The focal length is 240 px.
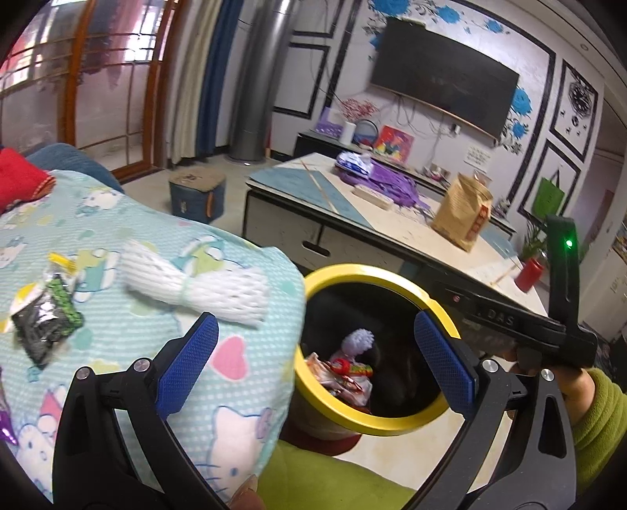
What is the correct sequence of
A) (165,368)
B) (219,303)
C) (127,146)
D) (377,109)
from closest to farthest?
(165,368) → (219,303) → (127,146) → (377,109)

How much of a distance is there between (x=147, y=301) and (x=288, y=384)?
0.15 m

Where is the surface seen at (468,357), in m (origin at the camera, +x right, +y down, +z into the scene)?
(0.058, 0.040, 0.070)

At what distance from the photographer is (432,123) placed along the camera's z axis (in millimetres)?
1701

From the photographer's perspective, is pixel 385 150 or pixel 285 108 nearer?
pixel 385 150

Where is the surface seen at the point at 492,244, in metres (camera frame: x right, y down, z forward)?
(0.899, -0.030, 0.965)

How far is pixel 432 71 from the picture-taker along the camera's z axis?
141.2 centimetres

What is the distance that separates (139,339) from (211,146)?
216.7 cm

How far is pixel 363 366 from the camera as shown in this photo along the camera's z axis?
453 millimetres

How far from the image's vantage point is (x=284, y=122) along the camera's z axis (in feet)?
7.28

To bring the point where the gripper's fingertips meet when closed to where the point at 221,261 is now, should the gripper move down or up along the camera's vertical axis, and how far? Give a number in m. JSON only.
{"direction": "up", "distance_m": 0.023}

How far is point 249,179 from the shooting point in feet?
2.68

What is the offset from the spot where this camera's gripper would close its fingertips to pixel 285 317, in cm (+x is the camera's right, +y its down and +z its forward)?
(-2.5, 2.6, 8.2)

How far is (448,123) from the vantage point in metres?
1.64

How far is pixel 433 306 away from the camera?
360 millimetres

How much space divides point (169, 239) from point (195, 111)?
1.85 metres

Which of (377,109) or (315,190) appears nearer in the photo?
(315,190)

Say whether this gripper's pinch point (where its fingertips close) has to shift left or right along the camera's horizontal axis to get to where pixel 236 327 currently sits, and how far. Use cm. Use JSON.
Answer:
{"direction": "left", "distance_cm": 6.1}

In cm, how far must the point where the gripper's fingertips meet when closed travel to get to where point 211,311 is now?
8.9

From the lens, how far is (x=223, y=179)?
4.029 feet

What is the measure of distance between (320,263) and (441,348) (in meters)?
0.78

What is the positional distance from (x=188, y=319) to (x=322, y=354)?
1.171 ft

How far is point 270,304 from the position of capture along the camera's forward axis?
21.2 centimetres

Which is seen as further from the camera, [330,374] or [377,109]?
[377,109]

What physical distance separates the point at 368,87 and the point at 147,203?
2003mm

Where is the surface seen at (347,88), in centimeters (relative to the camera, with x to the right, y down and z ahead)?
(31.8, -147.5, 184.1)

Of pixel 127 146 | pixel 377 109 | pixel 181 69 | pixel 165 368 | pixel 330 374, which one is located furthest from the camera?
pixel 377 109
